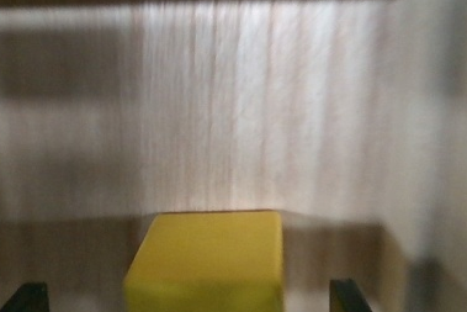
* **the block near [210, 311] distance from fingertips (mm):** 14
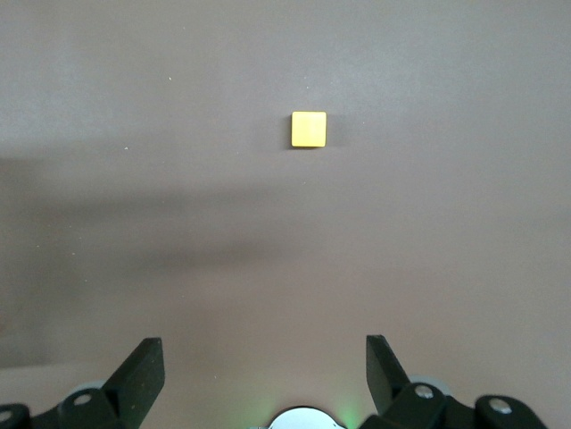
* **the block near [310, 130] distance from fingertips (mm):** 400
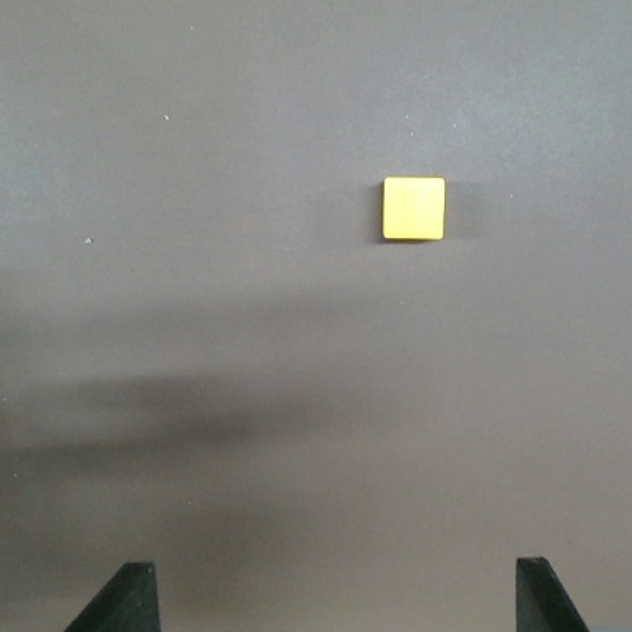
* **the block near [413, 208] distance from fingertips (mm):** 391
